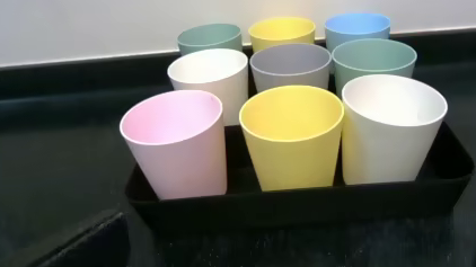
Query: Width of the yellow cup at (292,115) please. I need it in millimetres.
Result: 61 millimetres
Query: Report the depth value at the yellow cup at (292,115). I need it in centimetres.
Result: 28.6 centimetres
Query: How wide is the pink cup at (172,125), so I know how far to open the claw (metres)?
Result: 0.063 metres
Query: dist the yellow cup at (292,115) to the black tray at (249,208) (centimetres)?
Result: 7.8 centimetres
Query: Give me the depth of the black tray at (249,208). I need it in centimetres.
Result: 26.2 centimetres
